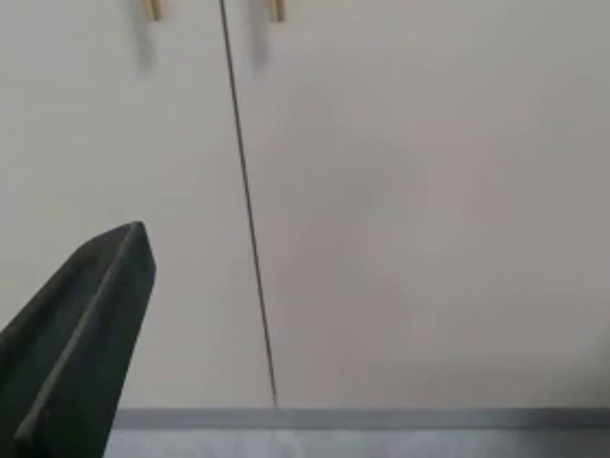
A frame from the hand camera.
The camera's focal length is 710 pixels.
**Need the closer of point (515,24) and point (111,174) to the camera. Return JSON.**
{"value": "point (515,24)"}

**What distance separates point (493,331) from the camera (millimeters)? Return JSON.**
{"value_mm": 692}

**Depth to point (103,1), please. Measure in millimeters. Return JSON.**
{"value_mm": 493}

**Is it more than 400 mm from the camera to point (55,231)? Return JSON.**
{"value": true}

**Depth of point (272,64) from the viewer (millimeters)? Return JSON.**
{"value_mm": 516}

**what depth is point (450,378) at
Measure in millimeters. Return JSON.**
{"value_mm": 743}

